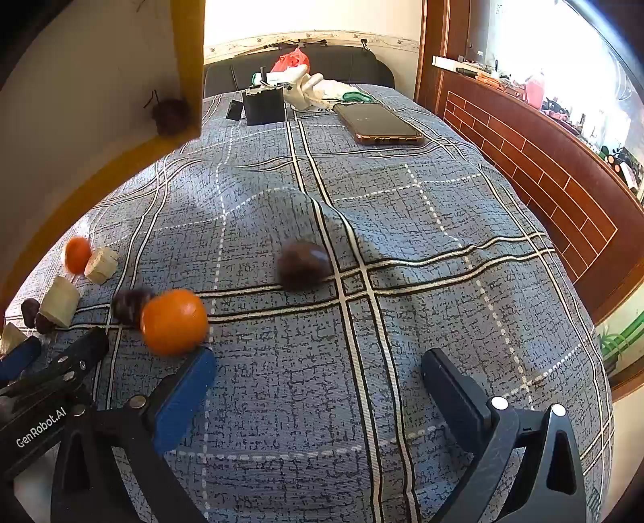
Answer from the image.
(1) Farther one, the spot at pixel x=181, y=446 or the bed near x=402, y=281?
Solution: The bed near x=402, y=281, I'd say.
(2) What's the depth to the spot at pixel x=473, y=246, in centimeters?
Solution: Looks like 13 cm.
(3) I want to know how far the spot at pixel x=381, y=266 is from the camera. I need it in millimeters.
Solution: Roughly 129 mm from the viewpoint.
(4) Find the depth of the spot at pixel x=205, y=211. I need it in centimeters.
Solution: I'd say 18 cm.
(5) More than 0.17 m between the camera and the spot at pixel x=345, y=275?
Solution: Nope
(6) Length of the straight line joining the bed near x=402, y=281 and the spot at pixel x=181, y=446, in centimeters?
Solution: It's about 14 cm.
